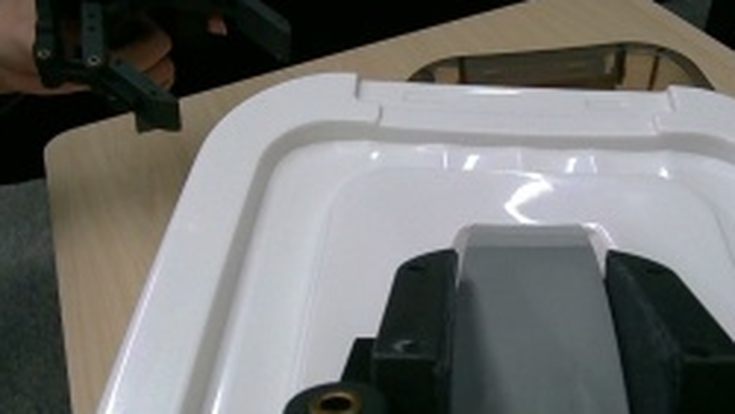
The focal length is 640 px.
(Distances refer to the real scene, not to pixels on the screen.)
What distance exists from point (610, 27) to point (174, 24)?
0.42 metres

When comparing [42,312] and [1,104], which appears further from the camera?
[42,312]

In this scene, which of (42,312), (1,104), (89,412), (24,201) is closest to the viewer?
(89,412)

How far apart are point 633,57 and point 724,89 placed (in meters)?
0.24

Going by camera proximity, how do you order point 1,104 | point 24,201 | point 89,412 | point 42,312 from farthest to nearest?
point 24,201 → point 42,312 → point 1,104 → point 89,412

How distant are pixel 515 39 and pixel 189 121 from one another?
317 mm

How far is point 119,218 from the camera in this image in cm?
50.8

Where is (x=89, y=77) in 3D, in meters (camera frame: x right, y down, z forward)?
(-0.142, -0.066, 0.363)

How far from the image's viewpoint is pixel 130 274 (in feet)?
1.52

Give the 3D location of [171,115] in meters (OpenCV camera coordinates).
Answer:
(-0.099, -0.047, 0.356)

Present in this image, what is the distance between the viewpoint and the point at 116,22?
38.9cm

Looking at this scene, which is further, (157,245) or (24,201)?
(24,201)

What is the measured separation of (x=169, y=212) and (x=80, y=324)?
106mm

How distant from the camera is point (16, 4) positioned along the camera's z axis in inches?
16.75

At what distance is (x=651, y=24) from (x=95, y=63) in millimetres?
518

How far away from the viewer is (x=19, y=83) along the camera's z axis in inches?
17.77

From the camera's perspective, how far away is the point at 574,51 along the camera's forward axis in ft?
1.20

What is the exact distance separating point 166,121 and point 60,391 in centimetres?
104.0

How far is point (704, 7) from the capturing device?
165.8 cm

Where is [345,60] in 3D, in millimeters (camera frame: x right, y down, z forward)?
(-18, -141, 641)

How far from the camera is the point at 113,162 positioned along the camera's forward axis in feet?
1.84

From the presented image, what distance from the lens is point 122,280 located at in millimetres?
459

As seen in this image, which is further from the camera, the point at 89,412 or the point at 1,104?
the point at 1,104
